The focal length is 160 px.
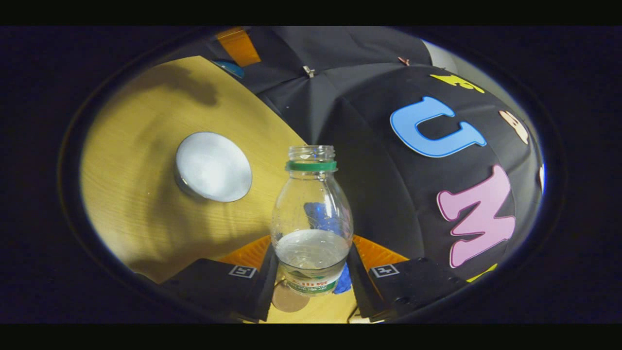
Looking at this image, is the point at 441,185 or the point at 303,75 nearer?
the point at 441,185

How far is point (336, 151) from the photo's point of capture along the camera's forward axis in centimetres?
56.8

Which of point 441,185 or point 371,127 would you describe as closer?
point 441,185

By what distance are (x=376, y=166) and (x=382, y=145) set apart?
8.5 cm

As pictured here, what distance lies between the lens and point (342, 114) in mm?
507

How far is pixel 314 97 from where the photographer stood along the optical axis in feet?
1.709

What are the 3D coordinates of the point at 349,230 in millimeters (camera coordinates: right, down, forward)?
(28, 43, 107)

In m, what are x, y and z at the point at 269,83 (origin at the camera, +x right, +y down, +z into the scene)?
(-0.192, -0.482, 0.554)

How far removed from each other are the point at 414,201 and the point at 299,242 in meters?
0.466

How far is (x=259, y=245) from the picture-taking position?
116 millimetres

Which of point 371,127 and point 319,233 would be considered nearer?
point 319,233

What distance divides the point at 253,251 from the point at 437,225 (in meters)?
0.503

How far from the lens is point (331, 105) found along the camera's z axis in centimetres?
51.1

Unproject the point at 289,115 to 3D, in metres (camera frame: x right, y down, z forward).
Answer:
(-0.094, -0.297, 0.587)

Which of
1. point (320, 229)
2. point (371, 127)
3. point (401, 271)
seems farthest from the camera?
point (371, 127)

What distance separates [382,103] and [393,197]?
1.207ft

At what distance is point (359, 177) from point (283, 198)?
1.610ft

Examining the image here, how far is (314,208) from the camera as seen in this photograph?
9.8cm

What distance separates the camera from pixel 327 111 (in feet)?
1.726

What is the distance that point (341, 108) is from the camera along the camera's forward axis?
499 mm

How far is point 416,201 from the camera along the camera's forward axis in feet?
1.362

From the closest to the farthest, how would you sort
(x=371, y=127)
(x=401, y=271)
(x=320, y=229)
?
1. (x=401, y=271)
2. (x=320, y=229)
3. (x=371, y=127)

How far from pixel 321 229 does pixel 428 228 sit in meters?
0.461
